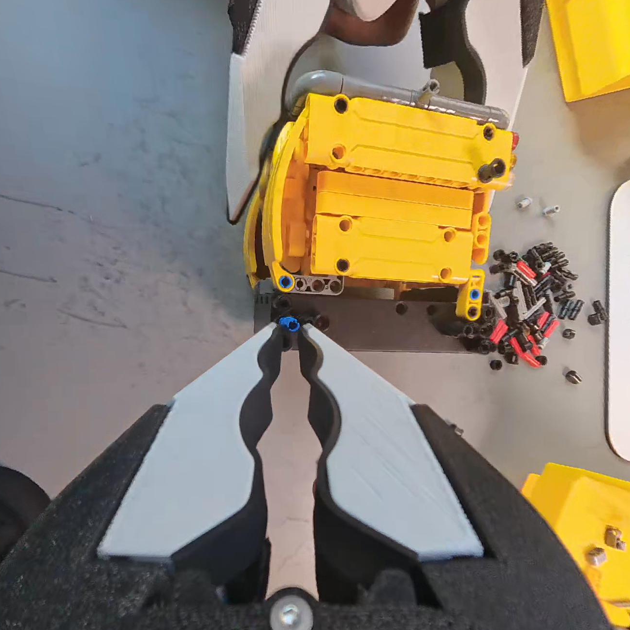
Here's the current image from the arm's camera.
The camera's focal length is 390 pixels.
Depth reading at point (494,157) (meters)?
roughly 0.173 m
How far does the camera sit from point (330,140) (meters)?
roughly 0.154 m
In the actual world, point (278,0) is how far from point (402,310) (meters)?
roughly 0.126 m
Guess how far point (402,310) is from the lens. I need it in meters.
roughly 0.182 m
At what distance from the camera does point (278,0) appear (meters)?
roughly 0.159 m
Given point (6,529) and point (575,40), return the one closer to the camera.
point (6,529)
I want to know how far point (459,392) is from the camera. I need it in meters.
roughly 0.275 m
